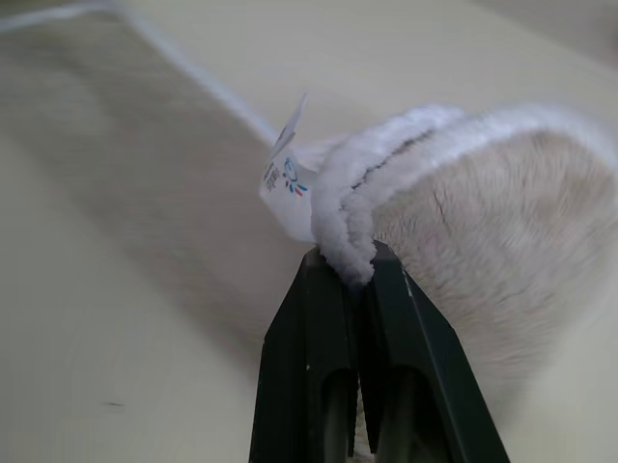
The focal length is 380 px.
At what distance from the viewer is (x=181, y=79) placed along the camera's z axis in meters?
0.262

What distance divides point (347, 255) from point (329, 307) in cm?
1.1

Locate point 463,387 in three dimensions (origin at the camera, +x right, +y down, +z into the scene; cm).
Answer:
(2.5, 2.4, 5.9)

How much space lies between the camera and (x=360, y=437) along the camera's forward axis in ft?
0.235

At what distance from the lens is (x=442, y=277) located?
9.8 centimetres

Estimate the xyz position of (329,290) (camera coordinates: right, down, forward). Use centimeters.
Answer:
(0.5, 1.1, 6.9)

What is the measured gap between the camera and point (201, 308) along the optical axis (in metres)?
0.164

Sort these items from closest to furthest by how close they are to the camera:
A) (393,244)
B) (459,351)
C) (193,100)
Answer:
(459,351) < (393,244) < (193,100)

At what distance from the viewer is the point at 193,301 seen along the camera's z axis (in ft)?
0.544

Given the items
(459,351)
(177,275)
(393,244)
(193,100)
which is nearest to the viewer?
(459,351)

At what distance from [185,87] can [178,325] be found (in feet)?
0.558

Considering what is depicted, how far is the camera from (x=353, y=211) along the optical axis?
0.078m

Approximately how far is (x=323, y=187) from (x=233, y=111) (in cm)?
18.8

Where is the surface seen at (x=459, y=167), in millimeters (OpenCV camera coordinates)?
(37, -15, 91)

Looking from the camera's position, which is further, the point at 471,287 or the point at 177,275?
the point at 177,275

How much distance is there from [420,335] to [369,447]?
2.4 centimetres

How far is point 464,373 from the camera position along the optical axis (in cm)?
6.1

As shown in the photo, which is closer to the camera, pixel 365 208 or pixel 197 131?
pixel 365 208

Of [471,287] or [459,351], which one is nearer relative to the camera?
[459,351]

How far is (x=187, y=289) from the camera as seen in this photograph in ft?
0.553

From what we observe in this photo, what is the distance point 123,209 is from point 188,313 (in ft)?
0.221

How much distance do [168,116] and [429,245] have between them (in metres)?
0.196

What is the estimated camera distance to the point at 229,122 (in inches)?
9.38
